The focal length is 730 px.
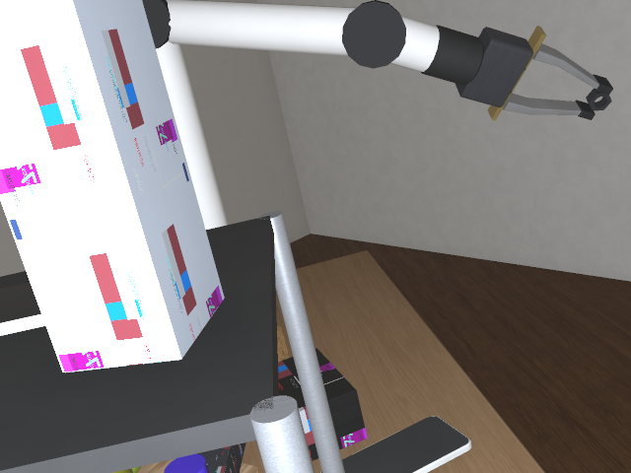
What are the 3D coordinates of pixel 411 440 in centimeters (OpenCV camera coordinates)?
(10.1, 21.5, 76.2)

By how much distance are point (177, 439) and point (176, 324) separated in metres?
0.07

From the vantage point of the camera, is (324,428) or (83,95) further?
(324,428)

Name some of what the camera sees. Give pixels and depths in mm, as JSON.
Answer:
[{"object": "nut", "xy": [600, 103], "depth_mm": 942}]

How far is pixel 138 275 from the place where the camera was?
343mm

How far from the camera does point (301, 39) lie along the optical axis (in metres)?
0.86

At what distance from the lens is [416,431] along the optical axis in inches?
30.56

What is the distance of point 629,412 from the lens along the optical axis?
218.1 centimetres

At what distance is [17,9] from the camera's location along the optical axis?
1.015ft

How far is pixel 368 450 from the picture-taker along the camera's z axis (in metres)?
0.76

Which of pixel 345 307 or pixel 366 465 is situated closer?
pixel 366 465

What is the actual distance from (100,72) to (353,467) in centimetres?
53.9

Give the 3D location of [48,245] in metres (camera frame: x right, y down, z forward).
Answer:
(-0.127, 0.004, 0.347)

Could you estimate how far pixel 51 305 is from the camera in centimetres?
35.8

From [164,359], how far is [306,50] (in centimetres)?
59.2

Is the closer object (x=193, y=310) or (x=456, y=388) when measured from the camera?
(x=193, y=310)

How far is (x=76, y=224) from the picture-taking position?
34.0 centimetres

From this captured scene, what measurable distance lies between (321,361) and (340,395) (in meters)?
0.09
